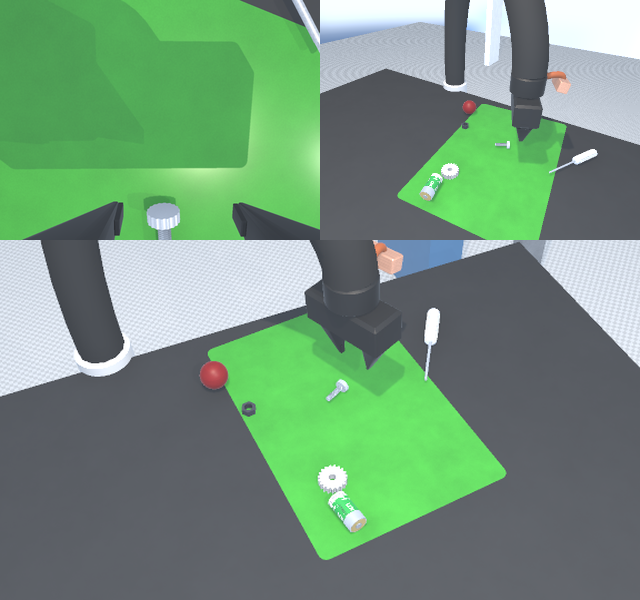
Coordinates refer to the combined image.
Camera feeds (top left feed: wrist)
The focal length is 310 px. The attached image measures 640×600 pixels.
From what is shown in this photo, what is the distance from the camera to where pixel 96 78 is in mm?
169

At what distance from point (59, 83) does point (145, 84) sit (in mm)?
47

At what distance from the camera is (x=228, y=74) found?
0.171 m

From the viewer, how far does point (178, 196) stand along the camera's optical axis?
0.609 ft

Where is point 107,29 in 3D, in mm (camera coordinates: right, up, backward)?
(-28, 49, -164)

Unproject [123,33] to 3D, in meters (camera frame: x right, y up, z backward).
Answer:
(-0.020, 0.047, -0.164)

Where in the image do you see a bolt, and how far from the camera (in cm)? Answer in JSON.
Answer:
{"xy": [163, 219], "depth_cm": 16.8}

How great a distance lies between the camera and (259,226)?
10.7 cm

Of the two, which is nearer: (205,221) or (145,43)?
(145,43)

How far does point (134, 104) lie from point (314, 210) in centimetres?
13.0

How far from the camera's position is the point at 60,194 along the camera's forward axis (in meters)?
0.183

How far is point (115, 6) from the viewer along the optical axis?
161mm

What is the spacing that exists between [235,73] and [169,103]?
1.60 inches

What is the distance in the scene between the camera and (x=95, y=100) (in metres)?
0.172

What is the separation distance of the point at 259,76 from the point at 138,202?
10.2cm

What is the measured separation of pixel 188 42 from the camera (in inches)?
6.56

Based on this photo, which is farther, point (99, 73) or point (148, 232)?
point (148, 232)
